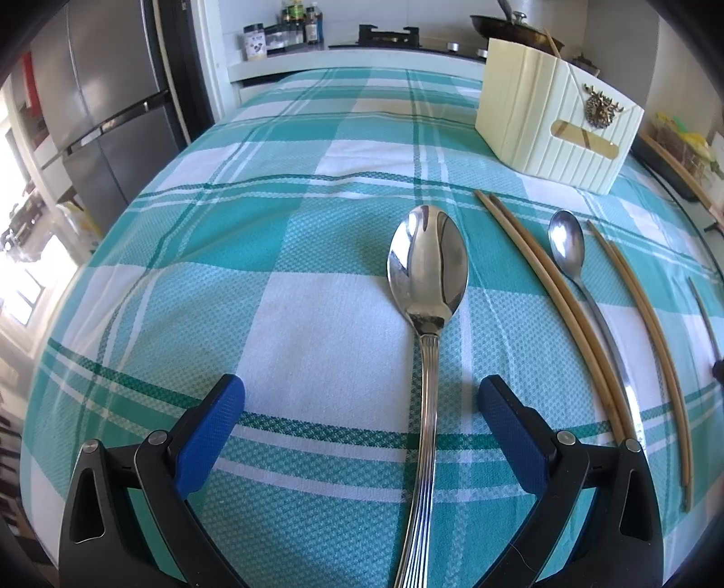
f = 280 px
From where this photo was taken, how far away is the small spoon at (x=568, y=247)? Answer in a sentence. From the viewpoint of this photo, the small spoon at (x=568, y=247) is 0.140 m away.
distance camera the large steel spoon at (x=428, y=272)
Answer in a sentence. The depth at the large steel spoon at (x=428, y=272) is 0.129 m.
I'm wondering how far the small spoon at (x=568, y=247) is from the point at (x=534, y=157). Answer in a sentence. The point at (x=534, y=157) and the small spoon at (x=568, y=247) sit about 0.115 m from each other.
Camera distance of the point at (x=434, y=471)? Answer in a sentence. The z-distance from the camera to the point at (x=434, y=471) is 0.089 m.
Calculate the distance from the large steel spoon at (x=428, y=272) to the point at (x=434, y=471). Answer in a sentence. The actual distance between the large steel spoon at (x=428, y=272) and the point at (x=434, y=471) is close to 0.088 m.
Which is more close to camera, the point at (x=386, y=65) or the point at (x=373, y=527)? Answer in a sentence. Of the two, the point at (x=386, y=65) and the point at (x=373, y=527), the one nearest the camera is the point at (x=373, y=527).
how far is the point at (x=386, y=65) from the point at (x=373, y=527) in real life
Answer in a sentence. The point at (x=373, y=527) and the point at (x=386, y=65) are 0.738 m apart.
